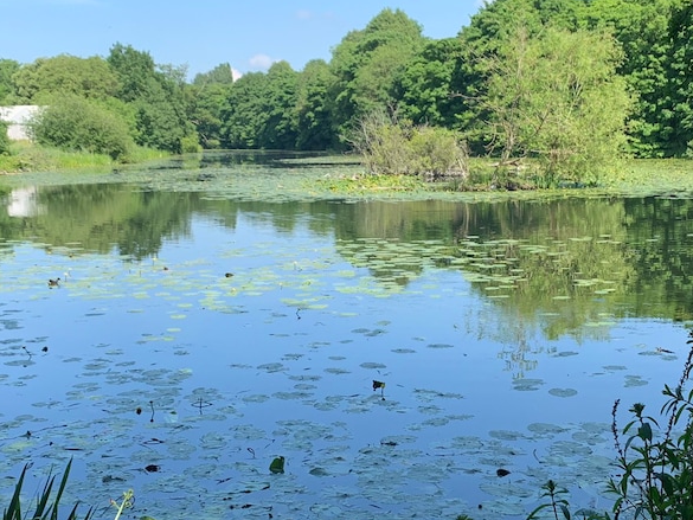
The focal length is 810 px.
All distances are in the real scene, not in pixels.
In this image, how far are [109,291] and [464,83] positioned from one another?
39.9 meters

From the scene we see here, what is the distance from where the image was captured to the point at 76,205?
23018 mm

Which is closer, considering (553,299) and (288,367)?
(288,367)

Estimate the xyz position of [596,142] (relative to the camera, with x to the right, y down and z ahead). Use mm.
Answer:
(7509, -3510, 23910)

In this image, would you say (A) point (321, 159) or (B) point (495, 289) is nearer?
(B) point (495, 289)

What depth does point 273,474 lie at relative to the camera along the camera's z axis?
15.4 feet

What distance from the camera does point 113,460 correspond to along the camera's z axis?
4994 mm

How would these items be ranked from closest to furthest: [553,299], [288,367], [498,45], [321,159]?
[288,367], [553,299], [498,45], [321,159]

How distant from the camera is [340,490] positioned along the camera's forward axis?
4445 millimetres

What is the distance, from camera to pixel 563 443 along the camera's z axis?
5008 millimetres

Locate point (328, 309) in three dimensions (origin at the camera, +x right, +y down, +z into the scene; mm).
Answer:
(-190, 564, 9141)

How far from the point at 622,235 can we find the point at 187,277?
785 centimetres

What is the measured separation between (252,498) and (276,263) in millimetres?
7985

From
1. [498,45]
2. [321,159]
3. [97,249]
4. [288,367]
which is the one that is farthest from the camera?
[321,159]

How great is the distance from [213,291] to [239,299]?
0.58 metres

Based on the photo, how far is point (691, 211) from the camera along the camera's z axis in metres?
17.1

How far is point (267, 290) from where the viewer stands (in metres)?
10.2

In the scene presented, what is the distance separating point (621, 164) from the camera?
25064mm

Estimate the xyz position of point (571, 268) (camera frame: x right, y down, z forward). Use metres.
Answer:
(3.19, 0.12, 11.29)

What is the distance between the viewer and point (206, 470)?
15.8 feet

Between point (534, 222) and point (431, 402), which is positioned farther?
point (534, 222)

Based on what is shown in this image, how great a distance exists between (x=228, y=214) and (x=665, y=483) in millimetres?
17764

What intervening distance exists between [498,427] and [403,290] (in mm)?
4719
